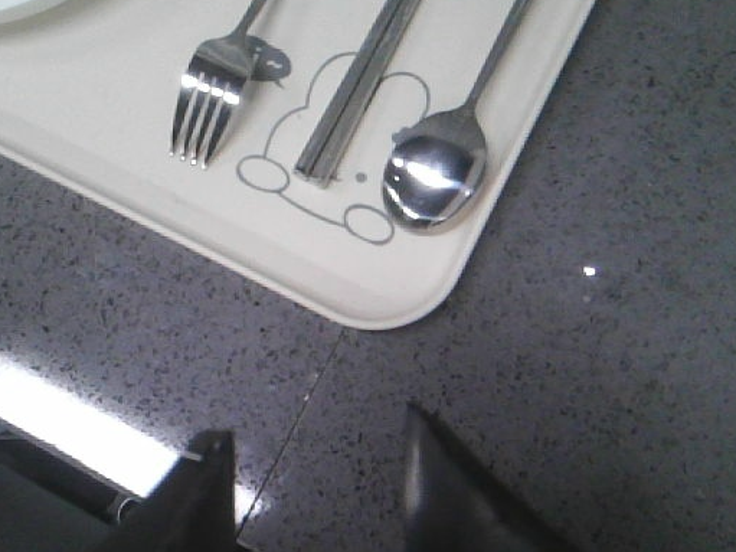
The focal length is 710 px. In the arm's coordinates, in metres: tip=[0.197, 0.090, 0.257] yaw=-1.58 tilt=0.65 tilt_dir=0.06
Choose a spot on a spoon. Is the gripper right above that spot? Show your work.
Spoon: at (437, 175)
Where the gripper would land: (349, 490)
Offset right in the picture ≈ 0.038 m
Offset up in the picture ≈ 0.114 m
Picture right, in the arm's axes = (cos(yaw), sin(yaw)) = (cos(-1.58), sin(-1.58)) = (-0.009, -1.000)
Picture up, in the arm's axes = (-sin(yaw), cos(yaw)) = (1.000, -0.009)
Move = offset right × picture right + offset up × picture up = 0.038 × (-0.009, -1.000) + 0.114 × (1.000, -0.009) = (0.114, -0.039) m
Goal = tip + move = (0.197, 0.090) + (0.114, -0.039) = (0.311, 0.051) m
Length of the move = √(0.114² + (-0.039)²) = 0.120 m
Lined up (within 0.02 m)? 0.120 ≥ 0.02, so no
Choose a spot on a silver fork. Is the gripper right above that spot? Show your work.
Silver fork: at (215, 87)
Where the gripper would land: (349, 490)
Offset right in the picture ≈ -0.048 m
Offset up in the picture ≈ 0.159 m
Picture right, in the arm's axes = (cos(yaw), sin(yaw)) = (cos(-1.58), sin(-1.58)) = (-0.009, -1.000)
Picture up, in the arm's axes = (-sin(yaw), cos(yaw)) = (1.000, -0.009)
Move = offset right × picture right + offset up × picture up = -0.048 × (-0.009, -1.000) + 0.159 × (1.000, -0.009) = (0.159, 0.047) m
Goal = tip + move = (0.197, 0.090) + (0.159, 0.047) = (0.356, 0.137) m
Length of the move = √(0.159² + 0.047²) = 0.166 m
Lined up (within 0.02 m)? 0.166 ≥ 0.02, so no
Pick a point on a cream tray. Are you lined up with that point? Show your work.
Cream tray: at (69, 113)
Where the gripper would land: (349, 490)
Offset right in the picture ≈ -0.109 m
Offset up in the picture ≈ 0.151 m
Picture right, in the arm's axes = (cos(yaw), sin(yaw)) = (cos(-1.58), sin(-1.58)) = (-0.009, -1.000)
Picture up, in the arm's axes = (-sin(yaw), cos(yaw)) = (1.000, -0.009)
Move = offset right × picture right + offset up × picture up = -0.109 × (-0.009, -1.000) + 0.151 × (1.000, -0.009) = (0.152, 0.108) m
Goal = tip + move = (0.197, 0.090) + (0.152, 0.108) = (0.349, 0.198) m
Length of the move = √(0.152² + 0.108²) = 0.186 m
Lined up (within 0.02 m)? 0.186 ≥ 0.02, so no
